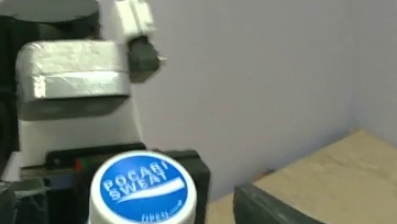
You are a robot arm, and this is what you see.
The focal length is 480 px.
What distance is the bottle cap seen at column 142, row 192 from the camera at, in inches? Approx. 5.2 inches.
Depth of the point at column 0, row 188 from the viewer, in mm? Approx. 125 millimetres.
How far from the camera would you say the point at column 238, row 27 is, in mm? Approx. 810 millimetres.
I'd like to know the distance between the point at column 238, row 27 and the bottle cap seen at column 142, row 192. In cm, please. Approx. 70.2 centimetres.
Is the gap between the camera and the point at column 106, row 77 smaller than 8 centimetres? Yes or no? No.
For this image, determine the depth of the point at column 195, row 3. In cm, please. Approx. 75.5 centimetres.
